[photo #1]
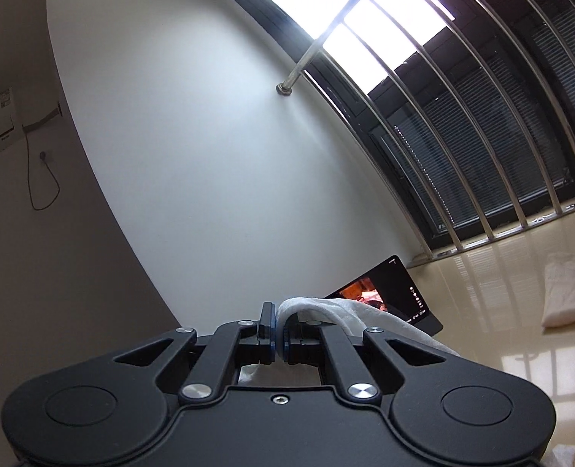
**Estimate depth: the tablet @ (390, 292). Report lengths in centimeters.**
73.3 cm.

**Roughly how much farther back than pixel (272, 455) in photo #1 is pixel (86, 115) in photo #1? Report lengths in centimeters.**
Pixel (86, 115) in photo #1 sits 58.2 cm further back.

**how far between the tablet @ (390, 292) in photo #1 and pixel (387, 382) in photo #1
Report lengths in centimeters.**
Close to 72.6 cm.

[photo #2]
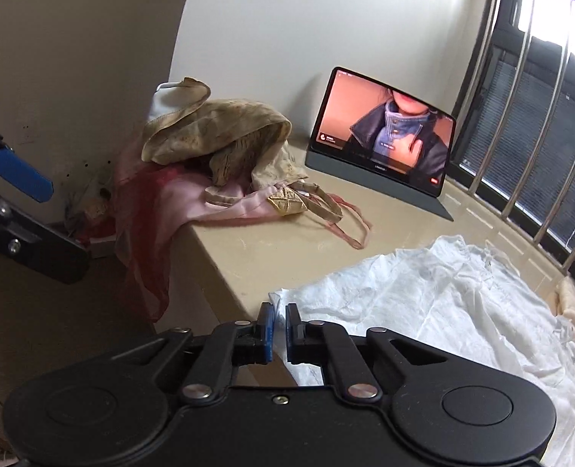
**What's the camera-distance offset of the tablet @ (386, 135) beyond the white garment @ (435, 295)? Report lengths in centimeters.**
It's 28.0 cm farther away.

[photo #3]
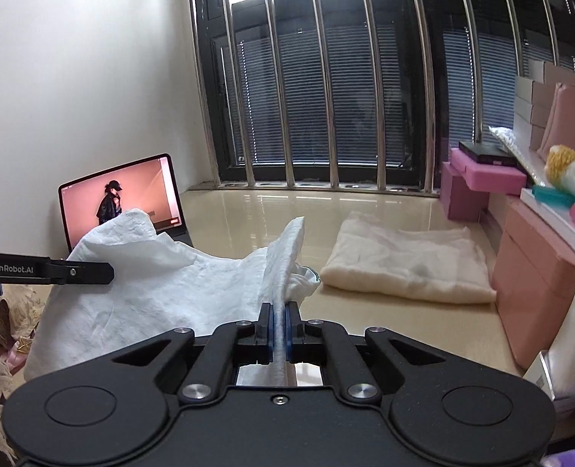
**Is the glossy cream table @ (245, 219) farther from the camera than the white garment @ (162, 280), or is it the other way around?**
It would be the glossy cream table.

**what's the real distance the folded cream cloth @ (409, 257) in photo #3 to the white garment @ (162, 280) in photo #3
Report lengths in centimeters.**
About 33.7 cm.

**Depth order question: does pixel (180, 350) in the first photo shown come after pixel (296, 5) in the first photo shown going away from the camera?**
no

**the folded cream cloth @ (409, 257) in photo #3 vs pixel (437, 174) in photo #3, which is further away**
It would be pixel (437, 174) in photo #3.

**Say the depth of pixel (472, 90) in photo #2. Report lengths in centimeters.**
It's about 66.1 cm away.

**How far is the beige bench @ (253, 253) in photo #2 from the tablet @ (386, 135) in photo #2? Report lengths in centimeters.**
The distance is about 41.3 cm.

